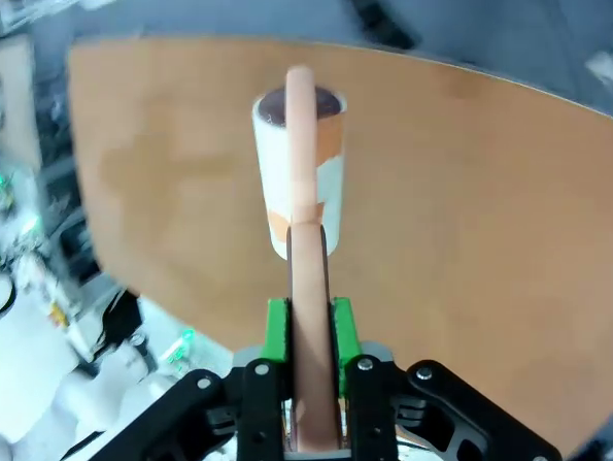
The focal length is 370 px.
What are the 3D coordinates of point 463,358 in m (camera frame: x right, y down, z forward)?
(0.207, 0.168, 0.445)

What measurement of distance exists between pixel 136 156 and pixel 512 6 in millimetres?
761

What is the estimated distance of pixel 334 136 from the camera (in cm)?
17.8

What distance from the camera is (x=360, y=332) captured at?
20.67 inches

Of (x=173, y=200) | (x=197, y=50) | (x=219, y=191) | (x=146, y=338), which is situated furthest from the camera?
(x=146, y=338)

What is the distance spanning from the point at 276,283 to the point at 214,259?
0.134 meters

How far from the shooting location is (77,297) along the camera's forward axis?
187.3 centimetres

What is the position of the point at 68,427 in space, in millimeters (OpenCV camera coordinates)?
(-612, 496, 721)

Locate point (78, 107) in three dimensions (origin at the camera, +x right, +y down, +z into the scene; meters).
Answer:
(-0.519, -0.281, 0.711)

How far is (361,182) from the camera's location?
0.428 metres

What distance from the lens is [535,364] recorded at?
390 mm

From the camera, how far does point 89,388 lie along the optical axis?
30.46 inches

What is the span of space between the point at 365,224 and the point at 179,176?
13.10 inches

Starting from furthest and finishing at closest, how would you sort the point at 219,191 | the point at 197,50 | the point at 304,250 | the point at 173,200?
the point at 173,200
the point at 219,191
the point at 197,50
the point at 304,250

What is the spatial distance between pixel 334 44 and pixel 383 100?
0.275 ft

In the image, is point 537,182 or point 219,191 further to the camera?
point 219,191

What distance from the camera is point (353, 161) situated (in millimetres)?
423

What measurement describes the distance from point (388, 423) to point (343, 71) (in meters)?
0.372

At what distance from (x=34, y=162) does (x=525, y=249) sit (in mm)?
1858

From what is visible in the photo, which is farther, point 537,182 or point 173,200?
point 173,200

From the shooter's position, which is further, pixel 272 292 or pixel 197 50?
pixel 272 292

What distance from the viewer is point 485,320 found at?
40.8 centimetres

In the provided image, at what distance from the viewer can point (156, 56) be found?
0.525 metres
